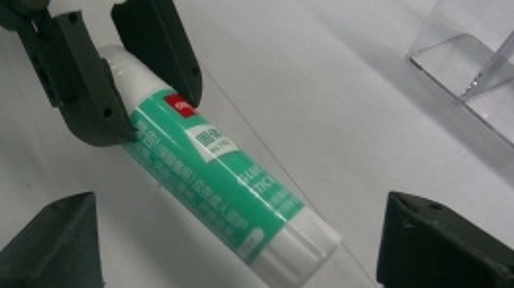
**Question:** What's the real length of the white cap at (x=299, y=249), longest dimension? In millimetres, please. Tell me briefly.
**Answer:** I make the white cap at (x=299, y=249) about 24 mm.

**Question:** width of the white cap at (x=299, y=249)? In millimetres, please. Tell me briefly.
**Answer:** Roughly 14 mm.

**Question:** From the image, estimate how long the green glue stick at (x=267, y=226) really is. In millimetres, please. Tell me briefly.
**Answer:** I'd guess 81 mm.

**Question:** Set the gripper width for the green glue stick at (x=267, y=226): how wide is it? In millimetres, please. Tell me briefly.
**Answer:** Around 24 mm, I'd say.

